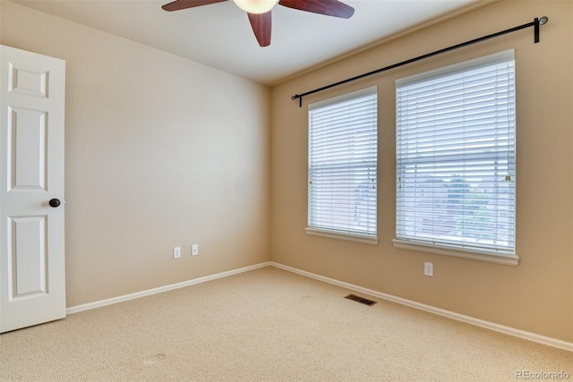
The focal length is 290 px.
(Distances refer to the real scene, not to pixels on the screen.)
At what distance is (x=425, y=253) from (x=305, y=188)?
5.28 feet

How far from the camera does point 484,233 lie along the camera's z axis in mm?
2271

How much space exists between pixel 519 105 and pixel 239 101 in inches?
114

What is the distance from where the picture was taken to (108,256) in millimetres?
2750

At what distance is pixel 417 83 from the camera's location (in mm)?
2648

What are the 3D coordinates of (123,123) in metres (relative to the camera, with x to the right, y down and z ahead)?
(-1.60, -0.66, 2.83)

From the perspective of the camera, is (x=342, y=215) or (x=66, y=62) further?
(x=342, y=215)

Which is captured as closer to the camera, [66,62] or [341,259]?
[66,62]

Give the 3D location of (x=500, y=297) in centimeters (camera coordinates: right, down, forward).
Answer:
(164, 81, 221)

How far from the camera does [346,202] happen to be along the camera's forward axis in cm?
324

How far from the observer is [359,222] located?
3109 mm

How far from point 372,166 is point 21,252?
10.2 feet

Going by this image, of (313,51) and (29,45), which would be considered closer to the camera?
(29,45)

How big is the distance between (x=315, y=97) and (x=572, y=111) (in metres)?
2.33

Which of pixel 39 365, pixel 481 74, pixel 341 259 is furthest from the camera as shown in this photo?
pixel 341 259

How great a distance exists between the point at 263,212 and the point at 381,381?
2726 millimetres

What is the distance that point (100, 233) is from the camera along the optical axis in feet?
8.86

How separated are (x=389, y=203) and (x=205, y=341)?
2.01 metres

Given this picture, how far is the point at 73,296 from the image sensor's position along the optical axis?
100 inches

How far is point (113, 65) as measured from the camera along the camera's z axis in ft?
9.05

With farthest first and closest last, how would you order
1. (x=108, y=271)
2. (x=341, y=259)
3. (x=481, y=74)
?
1. (x=341, y=259)
2. (x=108, y=271)
3. (x=481, y=74)

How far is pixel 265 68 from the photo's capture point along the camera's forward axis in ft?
11.5

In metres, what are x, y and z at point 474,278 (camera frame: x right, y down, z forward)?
(1.51, 0.71, 2.33)
